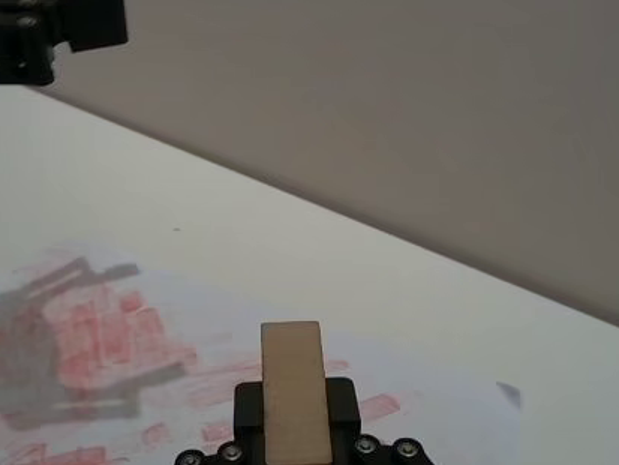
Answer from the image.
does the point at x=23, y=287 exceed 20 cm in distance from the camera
Yes.
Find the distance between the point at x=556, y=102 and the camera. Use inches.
13.1 in.
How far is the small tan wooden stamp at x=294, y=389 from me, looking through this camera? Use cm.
16.3 cm.
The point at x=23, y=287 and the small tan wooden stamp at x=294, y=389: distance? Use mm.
235 mm.
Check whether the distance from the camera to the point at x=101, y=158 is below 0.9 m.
Yes.
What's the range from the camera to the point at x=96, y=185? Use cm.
42.1 cm.
